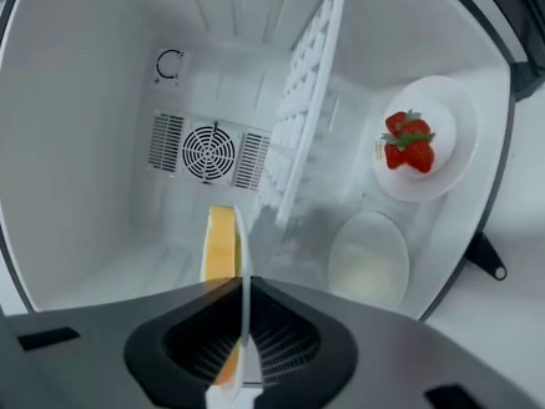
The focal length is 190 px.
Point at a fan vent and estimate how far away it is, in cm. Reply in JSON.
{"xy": [207, 152], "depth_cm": 28.1}
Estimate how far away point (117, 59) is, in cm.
17.9
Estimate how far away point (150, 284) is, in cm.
22.5
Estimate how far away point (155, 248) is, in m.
0.295
